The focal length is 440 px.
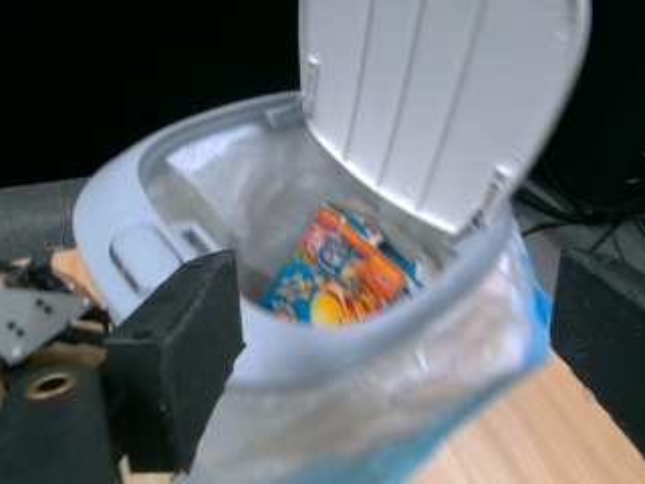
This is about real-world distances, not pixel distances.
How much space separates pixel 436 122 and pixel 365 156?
60 mm

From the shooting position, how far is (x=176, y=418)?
6.9cm

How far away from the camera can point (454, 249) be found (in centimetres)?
24.5

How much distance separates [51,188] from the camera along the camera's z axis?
1.466m

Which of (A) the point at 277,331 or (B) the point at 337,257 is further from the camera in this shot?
(B) the point at 337,257

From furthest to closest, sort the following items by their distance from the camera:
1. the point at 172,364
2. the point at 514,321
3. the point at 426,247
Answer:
the point at 426,247 > the point at 514,321 > the point at 172,364

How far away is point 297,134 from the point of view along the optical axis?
0.311 m

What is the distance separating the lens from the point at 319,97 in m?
0.289

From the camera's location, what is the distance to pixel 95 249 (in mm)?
195

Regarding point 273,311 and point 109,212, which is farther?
point 273,311

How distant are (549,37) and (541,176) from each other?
5.873ft

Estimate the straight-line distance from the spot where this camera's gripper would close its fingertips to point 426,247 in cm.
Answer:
17.9

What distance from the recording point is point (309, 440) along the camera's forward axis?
0.625ft

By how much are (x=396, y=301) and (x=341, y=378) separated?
5.41 inches

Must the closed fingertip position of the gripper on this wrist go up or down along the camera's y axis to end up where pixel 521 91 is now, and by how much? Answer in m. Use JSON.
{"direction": "up", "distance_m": 0.072}

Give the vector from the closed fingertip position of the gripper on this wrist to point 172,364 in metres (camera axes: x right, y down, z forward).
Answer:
(-0.041, 0.012, -0.043)

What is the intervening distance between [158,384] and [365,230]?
0.266m

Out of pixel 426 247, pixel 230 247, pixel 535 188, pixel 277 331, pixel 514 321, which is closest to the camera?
pixel 277 331

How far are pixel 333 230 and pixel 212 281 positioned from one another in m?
0.256

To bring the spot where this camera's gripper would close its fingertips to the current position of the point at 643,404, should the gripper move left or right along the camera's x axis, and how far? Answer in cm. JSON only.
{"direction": "right", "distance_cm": 3.5}

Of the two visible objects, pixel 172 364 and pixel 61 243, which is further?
pixel 61 243

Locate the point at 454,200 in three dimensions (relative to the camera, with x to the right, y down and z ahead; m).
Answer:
(0.072, -0.023, 0.235)

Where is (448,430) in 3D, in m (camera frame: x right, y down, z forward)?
(0.058, 0.087, 0.197)

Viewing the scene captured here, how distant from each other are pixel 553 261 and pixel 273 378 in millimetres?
1569

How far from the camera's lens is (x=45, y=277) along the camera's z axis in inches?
13.41

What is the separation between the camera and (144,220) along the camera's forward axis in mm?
203

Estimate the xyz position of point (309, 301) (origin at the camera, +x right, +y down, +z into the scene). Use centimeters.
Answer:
(-1.0, 4.7, 34.8)
